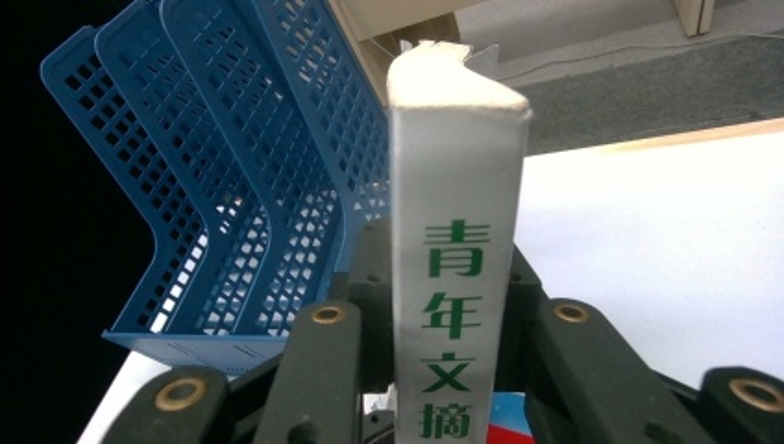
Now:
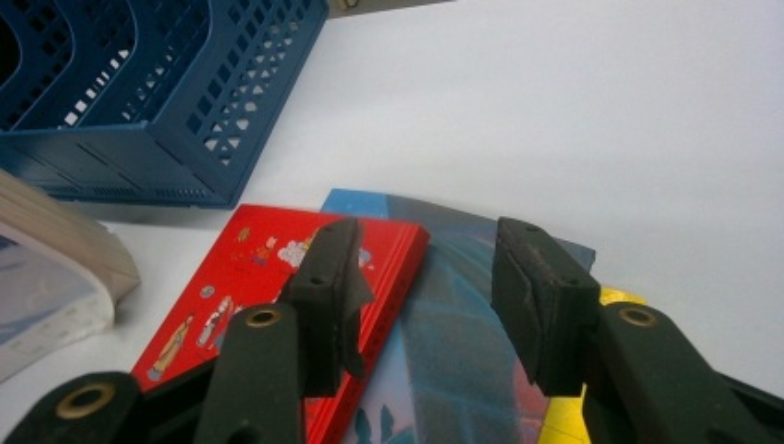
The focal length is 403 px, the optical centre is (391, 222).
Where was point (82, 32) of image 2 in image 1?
[211, 224]
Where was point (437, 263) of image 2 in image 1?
out of view
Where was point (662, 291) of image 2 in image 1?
out of view
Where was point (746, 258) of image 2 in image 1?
out of view
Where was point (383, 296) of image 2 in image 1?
out of view
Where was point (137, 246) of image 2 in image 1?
hidden
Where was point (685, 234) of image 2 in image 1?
out of view
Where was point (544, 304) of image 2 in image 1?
on the gripper
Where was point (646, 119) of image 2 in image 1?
[779, 303]
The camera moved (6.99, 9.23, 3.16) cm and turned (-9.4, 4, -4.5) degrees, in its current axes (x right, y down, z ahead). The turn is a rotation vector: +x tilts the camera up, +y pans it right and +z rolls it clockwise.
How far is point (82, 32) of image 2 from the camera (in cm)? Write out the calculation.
Match in image 1: (211, 224)
Lens distortion: small
Without the rotation = (211, 224) rotated by (9.4, -4, 4.5) degrees = (176, 140)
Shift in y = 140 − 32 = 108 px
Pixels from centre = 140 − 222 = -82 px
Depth = (focal length × move down − pixels from centre × move ahead) ÷ shift = (403 × 9.23 − (-82) × 3.16) ÷ 108 = (3719.69 − (-259.12)) ÷ 108 = 3978.81 ÷ 108 = 36.8 cm
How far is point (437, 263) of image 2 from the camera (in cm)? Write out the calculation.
Match in image 1: out of view, so can't triangulate
Depth ≈ 20.7 cm
